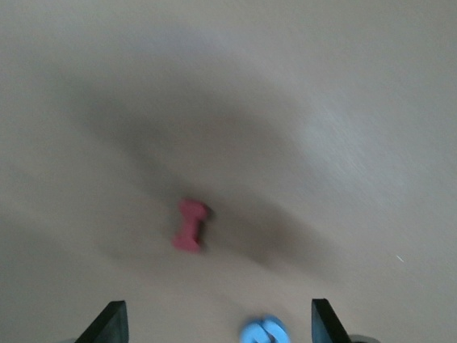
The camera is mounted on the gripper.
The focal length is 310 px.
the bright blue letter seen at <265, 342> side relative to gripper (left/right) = right
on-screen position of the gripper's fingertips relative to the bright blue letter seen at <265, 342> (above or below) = above
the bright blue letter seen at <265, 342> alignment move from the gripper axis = 1.1in to the right, 1.8in down
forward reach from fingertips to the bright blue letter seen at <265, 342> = 1.5in
